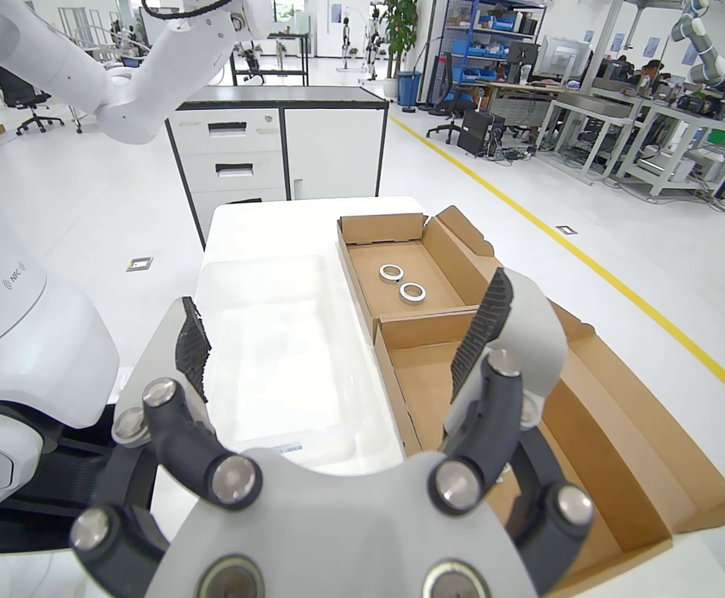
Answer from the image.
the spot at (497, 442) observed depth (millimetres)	73
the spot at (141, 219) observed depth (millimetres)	1888
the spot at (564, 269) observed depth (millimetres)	1916
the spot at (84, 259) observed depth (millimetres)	1557
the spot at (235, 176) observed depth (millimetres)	1038
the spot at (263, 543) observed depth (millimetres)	52
